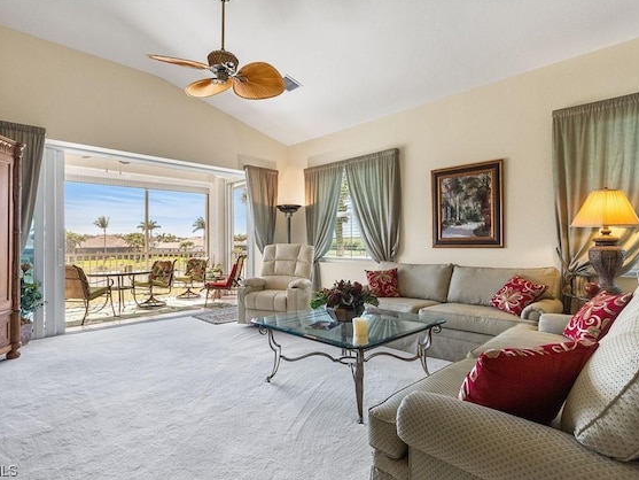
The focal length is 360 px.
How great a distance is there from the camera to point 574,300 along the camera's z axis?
3450mm

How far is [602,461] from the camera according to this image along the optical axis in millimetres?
971

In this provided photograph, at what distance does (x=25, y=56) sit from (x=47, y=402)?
3.62 meters

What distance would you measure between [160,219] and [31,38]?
16.2 feet

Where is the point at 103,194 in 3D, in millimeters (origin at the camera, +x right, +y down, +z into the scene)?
(-4740, -994, 7687)

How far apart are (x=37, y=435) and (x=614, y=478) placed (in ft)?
8.85

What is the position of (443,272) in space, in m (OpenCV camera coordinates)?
(1.40, 0.37, 4.14)

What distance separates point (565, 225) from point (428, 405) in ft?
10.2

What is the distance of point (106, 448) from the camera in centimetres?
193

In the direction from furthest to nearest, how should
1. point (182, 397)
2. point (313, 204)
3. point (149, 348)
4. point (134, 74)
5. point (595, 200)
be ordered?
point (313, 204), point (134, 74), point (149, 348), point (595, 200), point (182, 397)

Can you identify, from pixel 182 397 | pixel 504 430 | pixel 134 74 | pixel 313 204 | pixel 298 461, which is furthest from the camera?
pixel 313 204

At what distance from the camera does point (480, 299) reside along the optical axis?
3.73 meters

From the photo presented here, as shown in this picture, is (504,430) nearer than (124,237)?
Yes

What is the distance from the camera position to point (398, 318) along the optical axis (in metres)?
3.13

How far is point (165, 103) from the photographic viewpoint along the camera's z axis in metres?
4.86

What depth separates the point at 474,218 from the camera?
419 cm

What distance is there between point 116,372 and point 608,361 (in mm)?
3375

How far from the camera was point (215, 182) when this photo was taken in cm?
860

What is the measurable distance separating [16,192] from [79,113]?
4.07 feet

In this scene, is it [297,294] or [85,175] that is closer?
[297,294]

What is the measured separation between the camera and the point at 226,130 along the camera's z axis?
5.57 metres

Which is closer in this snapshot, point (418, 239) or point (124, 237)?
point (418, 239)

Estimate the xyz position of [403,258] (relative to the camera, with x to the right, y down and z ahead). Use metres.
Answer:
(1.10, 0.25, 4.82)
